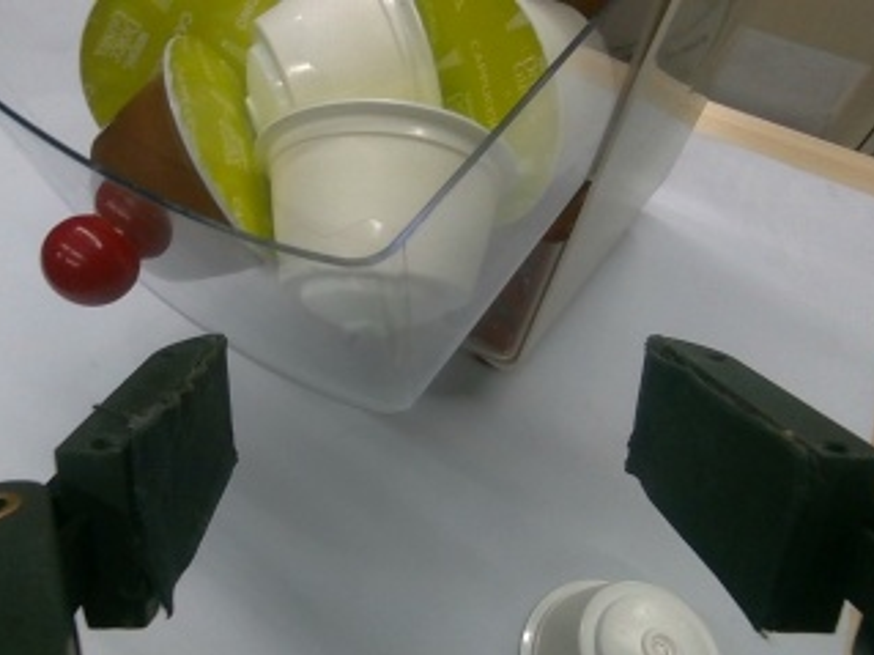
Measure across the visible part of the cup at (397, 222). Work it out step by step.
Real size: about 4.1 cm
Edges: (377, 103), (415, 325)
Size in pixels = sqrt((415 - 377)^2 + (325 - 103)^2) = 225 px
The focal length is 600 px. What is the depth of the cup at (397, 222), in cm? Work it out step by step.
Depth = focal length * real size / size in pixels = 600 * 4.1 / 225 = 10.9 cm
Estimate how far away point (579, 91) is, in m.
0.119
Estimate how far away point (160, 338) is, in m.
0.238
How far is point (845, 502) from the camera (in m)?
0.065
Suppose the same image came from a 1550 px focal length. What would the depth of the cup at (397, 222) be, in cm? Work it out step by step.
Depth = focal length * real size / size in pixels = 1550 * 4.1 / 225 = 28.2 cm
